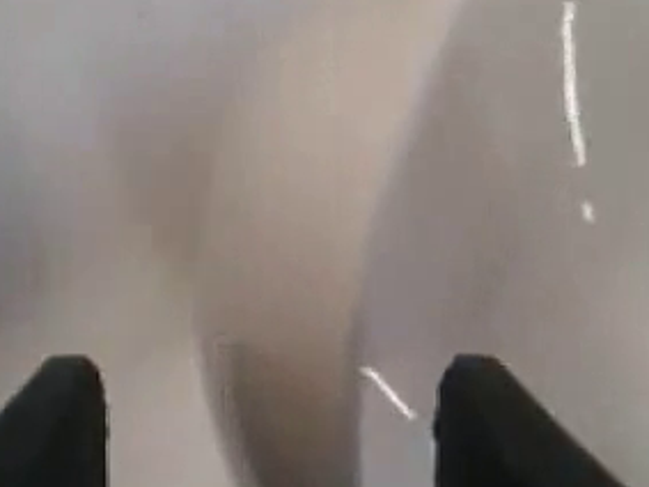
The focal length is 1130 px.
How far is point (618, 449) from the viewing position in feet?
0.709

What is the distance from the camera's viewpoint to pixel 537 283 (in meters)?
0.192

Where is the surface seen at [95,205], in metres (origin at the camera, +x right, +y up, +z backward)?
(-0.028, 0.005, -0.136)

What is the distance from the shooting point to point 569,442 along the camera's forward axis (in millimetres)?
101

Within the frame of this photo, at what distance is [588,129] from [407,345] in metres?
0.051

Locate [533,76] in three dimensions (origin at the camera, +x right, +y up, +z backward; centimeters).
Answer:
(3.3, 2.7, -18.0)

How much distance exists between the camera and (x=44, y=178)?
13.0 cm

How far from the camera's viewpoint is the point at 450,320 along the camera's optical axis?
17.9 centimetres

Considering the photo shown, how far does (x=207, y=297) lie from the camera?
151 mm

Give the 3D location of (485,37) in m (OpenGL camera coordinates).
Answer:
(0.024, 0.031, -0.171)

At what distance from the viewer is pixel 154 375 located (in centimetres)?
14.9

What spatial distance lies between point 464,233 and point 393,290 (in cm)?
1.7

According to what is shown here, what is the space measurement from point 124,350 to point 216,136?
3.0 centimetres

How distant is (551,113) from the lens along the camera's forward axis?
18.6 centimetres

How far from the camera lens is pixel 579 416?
206 millimetres

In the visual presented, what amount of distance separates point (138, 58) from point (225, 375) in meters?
0.044

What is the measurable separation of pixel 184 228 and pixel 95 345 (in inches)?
0.74
